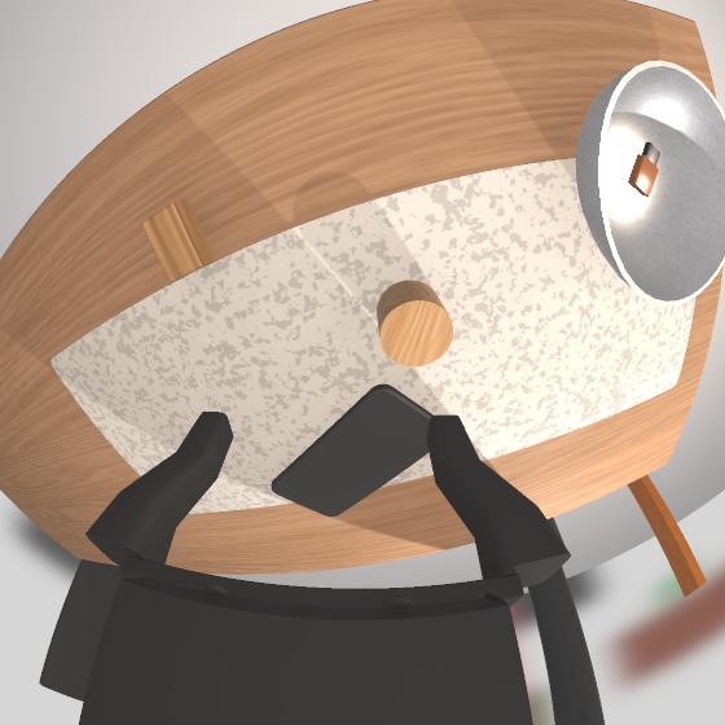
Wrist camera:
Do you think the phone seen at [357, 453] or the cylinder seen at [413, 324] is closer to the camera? The cylinder is closer.
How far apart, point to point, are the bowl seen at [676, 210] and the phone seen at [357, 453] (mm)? approx 296 mm
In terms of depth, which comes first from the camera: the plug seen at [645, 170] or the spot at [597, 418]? The plug seen at [645, 170], by the look of it.
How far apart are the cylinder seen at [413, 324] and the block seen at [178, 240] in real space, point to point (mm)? 132 mm
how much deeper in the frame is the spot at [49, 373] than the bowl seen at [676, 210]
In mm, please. Something like 82 mm.
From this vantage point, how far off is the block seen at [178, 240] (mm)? Close to 150 mm.
